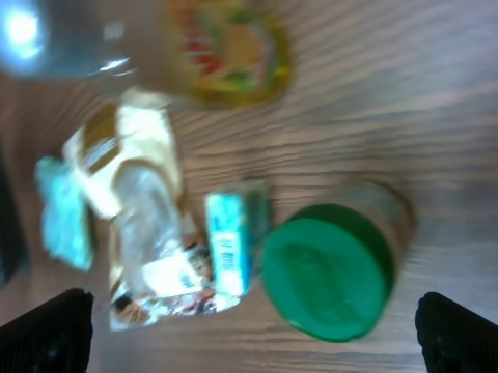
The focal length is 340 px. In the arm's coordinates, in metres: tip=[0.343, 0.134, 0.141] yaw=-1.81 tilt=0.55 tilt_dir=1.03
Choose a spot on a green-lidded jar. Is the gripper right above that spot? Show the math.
Green-lidded jar: pixel (333, 250)
Spot straight below the gripper: (342, 224)
Gap right in the picture ≈ -0.001 m
Gap up in the picture ≈ -0.012 m
Picture right, in the arm's axes = (cos(yaw), sin(yaw)) = (cos(-1.81), sin(-1.81)) = (-0.237, -0.972)
Picture up, in the arm's axes = (-sin(yaw), cos(yaw)) = (0.972, -0.237)
Move = gap right · picture right + gap up · picture up = -0.001 · (-0.237, -0.972) + (-0.012) · (0.972, -0.237) = (-0.011, 0.004) m
Target = tip + move = (0.343, 0.134) + (-0.011, 0.004) = (0.332, 0.138) m
Length of the move = √((-0.011)² + 0.004²) = 0.012 m
Lined up (within 0.02 m)? 0.012 < 0.02, so yes
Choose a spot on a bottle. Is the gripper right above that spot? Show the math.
Bottle: pixel (195, 50)
Spot straight below the gripper: (342, 224)
Gap right in the picture ≈ -0.066 m
Gap up in the picture ≈ 0.077 m
Picture right, in the arm's axes = (cos(yaw), sin(yaw)) = (cos(-1.81), sin(-1.81)) = (-0.237, -0.972)
Picture up, in the arm's axes = (-sin(yaw), cos(yaw)) = (0.972, -0.237)
Move = gap right · picture right + gap up · picture up = -0.066 · (-0.237, -0.972) + 0.077 · (0.972, -0.237) = (0.090, 0.046) m
Target = tip + move = (0.343, 0.134) + (0.090, 0.046) = (0.433, 0.180) m
Length of the move = √(0.090² + 0.046²) = 0.101 m
Lined up (within 0.02 m)? 0.101 ≥ 0.02, so no
